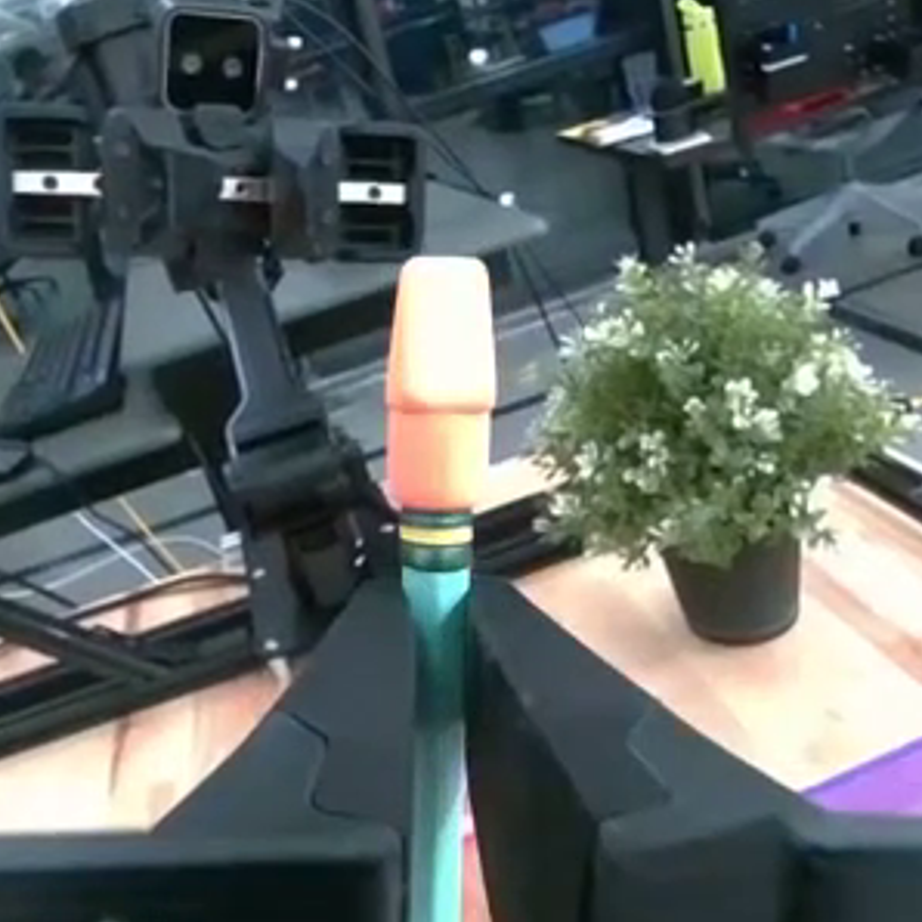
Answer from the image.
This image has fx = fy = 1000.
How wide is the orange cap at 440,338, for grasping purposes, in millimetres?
about 10 millimeters
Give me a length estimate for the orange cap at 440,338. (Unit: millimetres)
about 26 millimeters
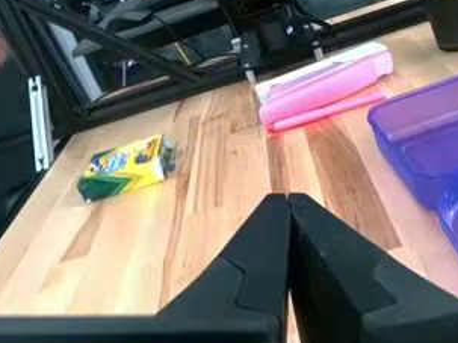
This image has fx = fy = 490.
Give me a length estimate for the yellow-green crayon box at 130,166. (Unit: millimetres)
about 112 millimeters
